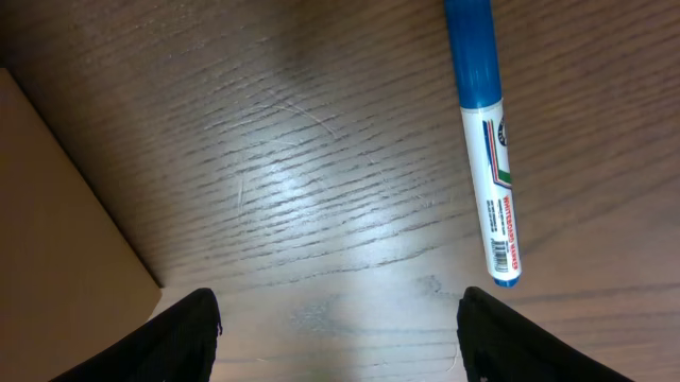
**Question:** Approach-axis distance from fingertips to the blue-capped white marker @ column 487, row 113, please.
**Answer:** 5.5 cm.

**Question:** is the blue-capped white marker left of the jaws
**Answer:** No.

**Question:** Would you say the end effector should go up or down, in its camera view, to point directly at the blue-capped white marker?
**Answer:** Up.

